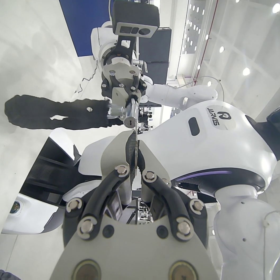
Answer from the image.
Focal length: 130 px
Q: Say the depth of the point at (89, 76).
A: 2.00 m.
Q: With the point at (110, 193) as zero, what's the depth of the point at (245, 94)?
A: 4.04 m.
Q: Which one is less deep in the scene, the point at (221, 62) or the key at (136, 156)?
A: The key at (136, 156).
